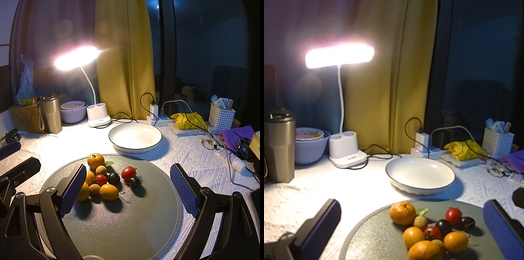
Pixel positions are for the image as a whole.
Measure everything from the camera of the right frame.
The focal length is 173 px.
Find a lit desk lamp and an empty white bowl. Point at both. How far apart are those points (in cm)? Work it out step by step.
Lit desk lamp: at (344, 148), depth ≈ 48.2 cm
Empty white bowl: at (420, 174), depth ≈ 46.4 cm
Difference in the image plane ≈ 23.3 cm
Depth difference = 48.2 - 46.4 = 1.8 cm
Straight-line distance = √(difference in the image plane² + depth difference²) = √(23.3² + 1.8²) = 23.4 cm
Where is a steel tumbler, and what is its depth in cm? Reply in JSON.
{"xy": [278, 146], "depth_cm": 28.5}
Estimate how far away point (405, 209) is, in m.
0.269
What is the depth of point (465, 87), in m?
0.695
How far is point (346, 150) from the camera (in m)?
0.490
